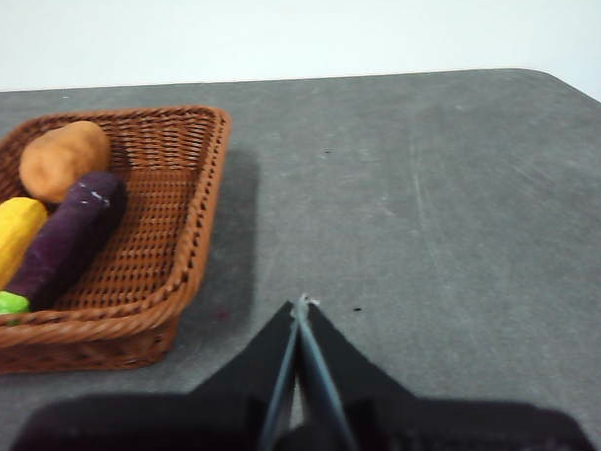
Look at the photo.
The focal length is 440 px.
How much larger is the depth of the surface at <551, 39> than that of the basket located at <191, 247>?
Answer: The surface at <551, 39> sits 426mm further back.
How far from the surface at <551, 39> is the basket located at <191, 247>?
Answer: That's roughly 682mm.
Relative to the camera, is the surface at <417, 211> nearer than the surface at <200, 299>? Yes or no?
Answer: no
